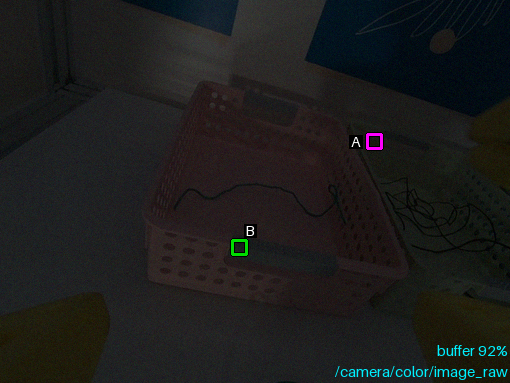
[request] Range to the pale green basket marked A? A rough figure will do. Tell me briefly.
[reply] 49 centimeters or so.
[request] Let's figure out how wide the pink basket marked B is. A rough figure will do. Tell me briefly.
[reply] roughly 21 centimeters
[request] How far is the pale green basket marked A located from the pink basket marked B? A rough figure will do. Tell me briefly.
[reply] Close to 36 centimeters.
